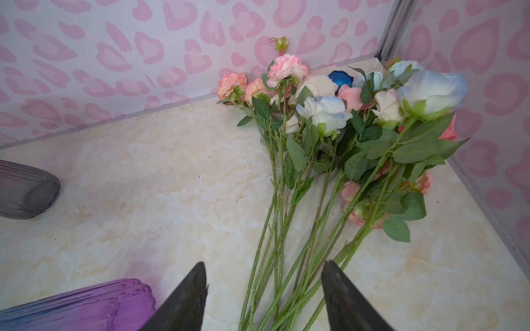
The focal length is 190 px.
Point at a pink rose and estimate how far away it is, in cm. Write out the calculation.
Position in the image: (234, 79)
Endpoints: (216, 90), (246, 76)
Size in the image = sqrt((246 - 216)**2 + (90 - 76)**2) = 33 px
Actual size ~ 7.1 cm
Distance = focal length * actual size / size in the image = 190 * 7.1 / 33 = 40.9 cm
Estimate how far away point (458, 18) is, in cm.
32.2
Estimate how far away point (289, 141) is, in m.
0.284
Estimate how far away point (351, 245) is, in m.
0.242
